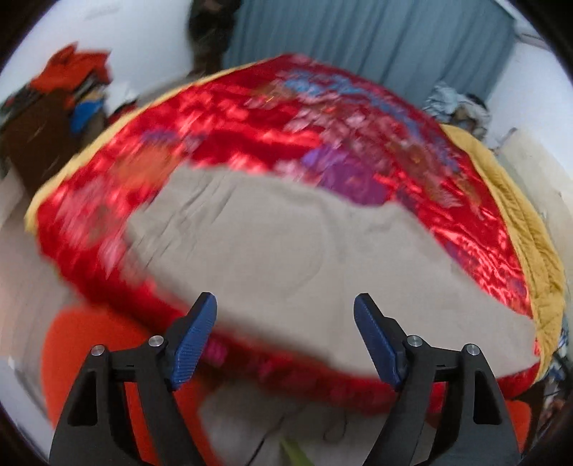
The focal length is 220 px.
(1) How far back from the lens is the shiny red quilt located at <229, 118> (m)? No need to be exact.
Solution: 0.42
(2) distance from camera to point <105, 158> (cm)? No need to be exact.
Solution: 28
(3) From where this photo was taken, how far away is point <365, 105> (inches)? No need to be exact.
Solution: 29
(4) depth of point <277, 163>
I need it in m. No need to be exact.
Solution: 0.36
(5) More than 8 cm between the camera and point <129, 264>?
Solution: Yes
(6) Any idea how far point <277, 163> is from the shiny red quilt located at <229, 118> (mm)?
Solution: 178
